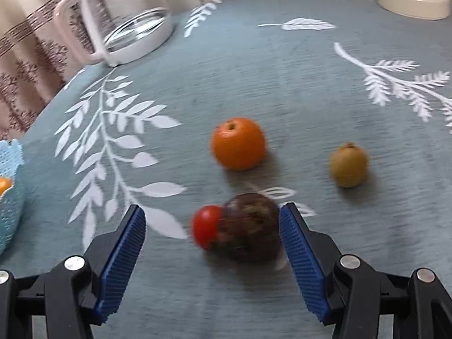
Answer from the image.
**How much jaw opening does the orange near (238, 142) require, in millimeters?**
My estimate is 40 millimeters.

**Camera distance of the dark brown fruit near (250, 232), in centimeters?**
Somewhere near 13.6 centimeters.

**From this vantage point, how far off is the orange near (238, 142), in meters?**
About 0.190 meters from the camera.

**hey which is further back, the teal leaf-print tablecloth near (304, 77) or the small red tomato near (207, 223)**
The teal leaf-print tablecloth is the more distant one.

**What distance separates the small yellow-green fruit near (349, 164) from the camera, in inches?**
I'd say 6.0 inches.

